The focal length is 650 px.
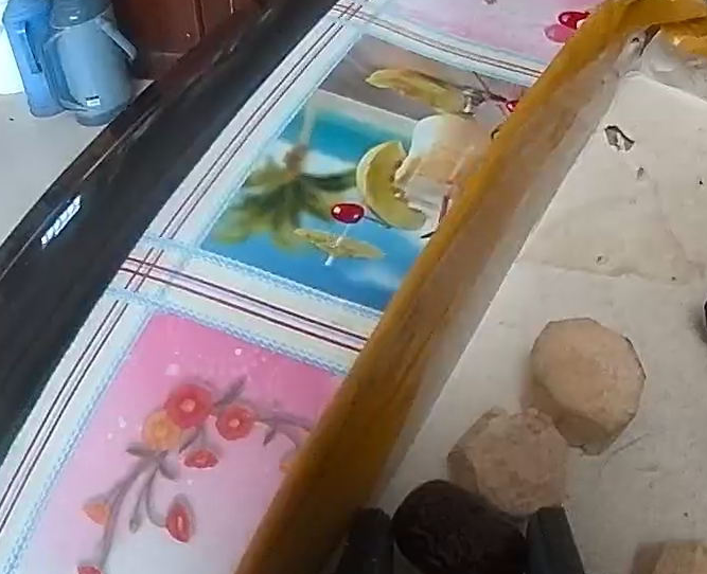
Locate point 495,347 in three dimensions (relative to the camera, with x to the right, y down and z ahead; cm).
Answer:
(3.5, 1.5, 16.0)

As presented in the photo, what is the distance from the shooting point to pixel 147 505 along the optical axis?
0.139 metres

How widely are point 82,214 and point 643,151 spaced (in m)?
0.187

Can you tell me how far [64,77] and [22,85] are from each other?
0.537 feet

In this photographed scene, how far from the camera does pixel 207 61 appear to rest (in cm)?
24.6

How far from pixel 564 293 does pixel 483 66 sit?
0.119 meters

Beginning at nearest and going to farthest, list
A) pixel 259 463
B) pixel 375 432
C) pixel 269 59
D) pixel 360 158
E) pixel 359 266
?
pixel 375 432 < pixel 259 463 < pixel 359 266 < pixel 360 158 < pixel 269 59

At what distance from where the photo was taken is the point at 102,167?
0.207 m

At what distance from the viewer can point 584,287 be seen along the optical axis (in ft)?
0.566

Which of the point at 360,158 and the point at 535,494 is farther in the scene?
the point at 360,158

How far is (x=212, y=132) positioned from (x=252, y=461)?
118 mm

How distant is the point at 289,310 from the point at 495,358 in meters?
0.055

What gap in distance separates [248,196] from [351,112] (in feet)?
0.169

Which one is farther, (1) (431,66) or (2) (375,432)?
(1) (431,66)

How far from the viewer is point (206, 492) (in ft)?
0.462

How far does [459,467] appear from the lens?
0.129m

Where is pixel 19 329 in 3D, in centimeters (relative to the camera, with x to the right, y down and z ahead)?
(-9.6, 1.0, 16.9)

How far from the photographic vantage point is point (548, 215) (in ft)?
0.616

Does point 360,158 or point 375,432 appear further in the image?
point 360,158

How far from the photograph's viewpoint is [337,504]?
0.366 ft

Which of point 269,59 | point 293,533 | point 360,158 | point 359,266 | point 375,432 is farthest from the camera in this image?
point 269,59

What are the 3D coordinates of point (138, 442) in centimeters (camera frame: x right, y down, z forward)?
(-5.3, 3.6, 14.9)

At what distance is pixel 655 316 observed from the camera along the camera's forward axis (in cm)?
16.7
